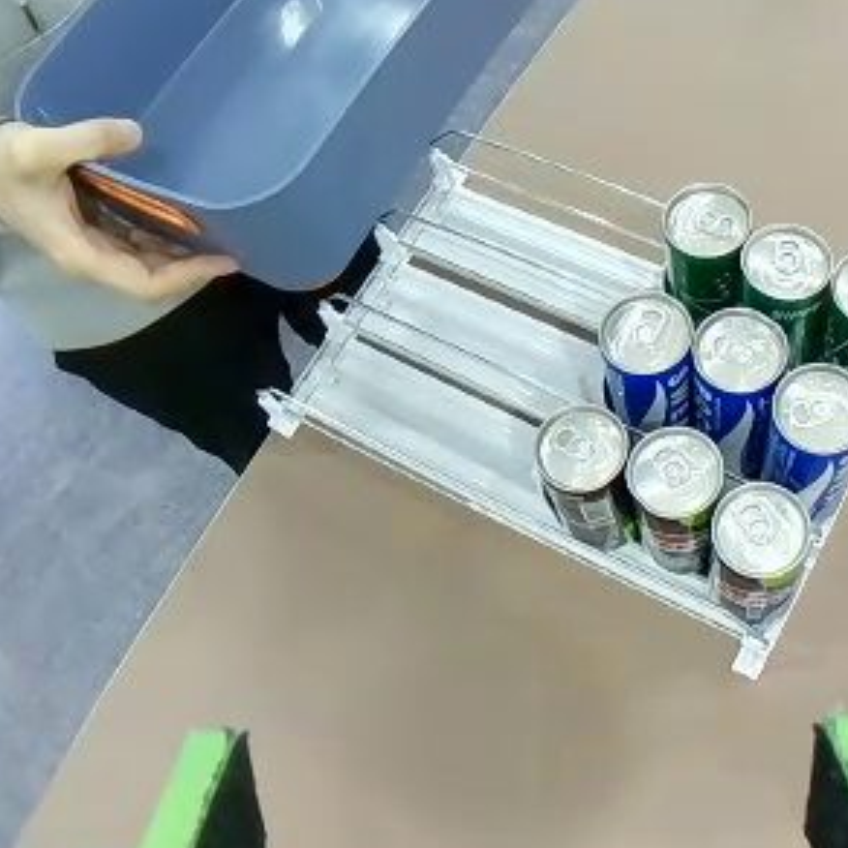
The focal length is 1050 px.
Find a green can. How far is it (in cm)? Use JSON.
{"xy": [785, 262], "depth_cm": 56.8}
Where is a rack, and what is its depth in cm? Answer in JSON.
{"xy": [463, 344], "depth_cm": 73.2}
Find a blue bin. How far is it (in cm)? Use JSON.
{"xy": [303, 24], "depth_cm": 60.9}
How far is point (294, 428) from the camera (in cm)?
72.8
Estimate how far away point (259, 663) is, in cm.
66.7
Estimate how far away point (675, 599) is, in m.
0.631
